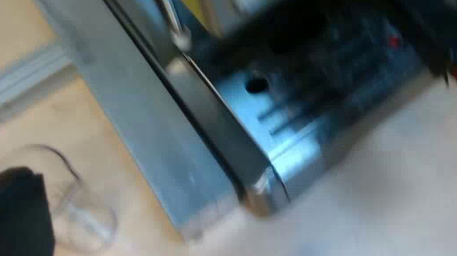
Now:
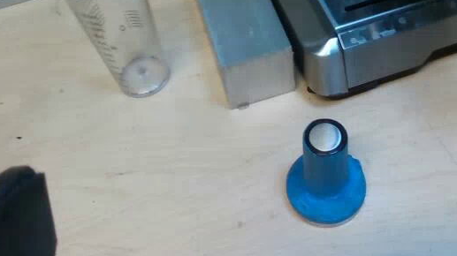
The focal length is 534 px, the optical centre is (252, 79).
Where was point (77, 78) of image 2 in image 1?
hidden
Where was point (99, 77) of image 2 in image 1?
hidden
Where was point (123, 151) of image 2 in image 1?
out of view
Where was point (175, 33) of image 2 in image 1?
[104, 170]
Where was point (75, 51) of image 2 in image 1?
hidden
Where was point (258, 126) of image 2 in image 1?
[216, 254]
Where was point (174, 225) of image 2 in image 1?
out of view
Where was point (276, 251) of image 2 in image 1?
out of view
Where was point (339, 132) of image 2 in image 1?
out of view
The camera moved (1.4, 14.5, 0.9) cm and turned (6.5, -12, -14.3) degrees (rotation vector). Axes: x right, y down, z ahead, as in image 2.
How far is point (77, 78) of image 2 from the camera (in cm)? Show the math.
In image 1: hidden, so can't triangulate
Depth ≈ 43.1 cm
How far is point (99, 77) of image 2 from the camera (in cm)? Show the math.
In image 1: hidden, so can't triangulate
Depth ≈ 42.9 cm
